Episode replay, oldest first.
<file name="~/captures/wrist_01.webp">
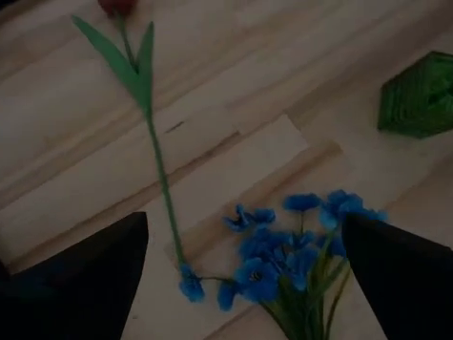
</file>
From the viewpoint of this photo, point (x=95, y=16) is 12.4 inches away.
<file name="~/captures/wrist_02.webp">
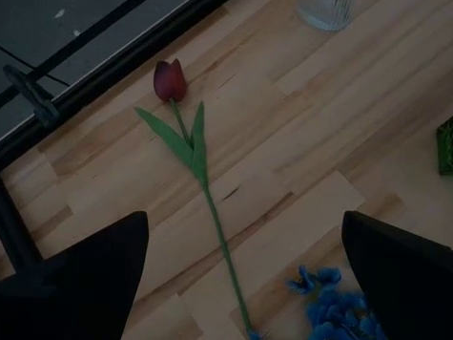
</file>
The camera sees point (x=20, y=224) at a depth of 13.3 inches.
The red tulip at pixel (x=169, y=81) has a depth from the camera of 13.5 inches.
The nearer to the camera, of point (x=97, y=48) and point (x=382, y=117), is point (x=382, y=117).
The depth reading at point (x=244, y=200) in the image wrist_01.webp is 12.0 inches.
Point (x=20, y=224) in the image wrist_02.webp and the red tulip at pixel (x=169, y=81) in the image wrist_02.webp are 9.1 inches apart.
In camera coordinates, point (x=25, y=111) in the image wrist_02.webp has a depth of 55.6 inches.
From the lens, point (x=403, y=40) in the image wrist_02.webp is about 14.0 inches away.
